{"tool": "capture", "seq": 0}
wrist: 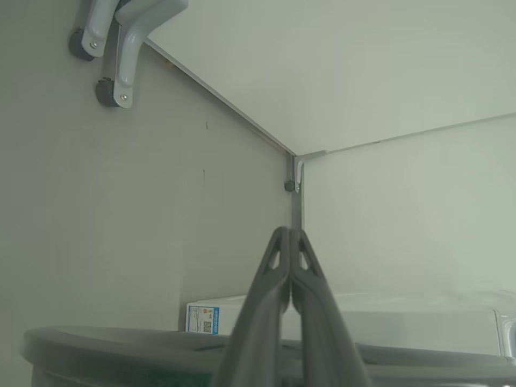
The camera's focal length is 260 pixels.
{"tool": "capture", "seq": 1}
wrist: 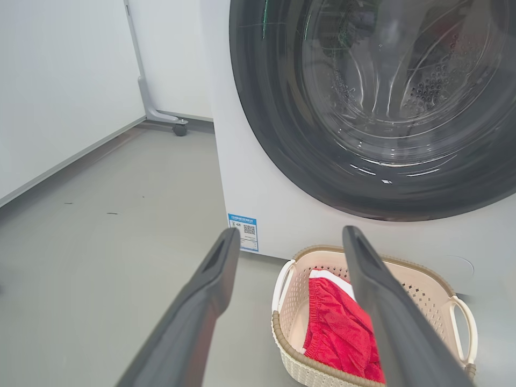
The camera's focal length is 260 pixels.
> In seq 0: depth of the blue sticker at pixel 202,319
Approx. 0.660 m.
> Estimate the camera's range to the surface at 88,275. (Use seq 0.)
Approx. 0.515 m.
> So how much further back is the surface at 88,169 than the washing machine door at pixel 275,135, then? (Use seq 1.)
Approx. 0.480 m.
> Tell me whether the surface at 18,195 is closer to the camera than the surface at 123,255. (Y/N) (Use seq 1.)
N.
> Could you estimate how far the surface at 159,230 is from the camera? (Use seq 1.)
Approx. 0.682 m.
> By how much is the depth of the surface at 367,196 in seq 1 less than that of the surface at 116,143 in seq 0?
0.195 m.
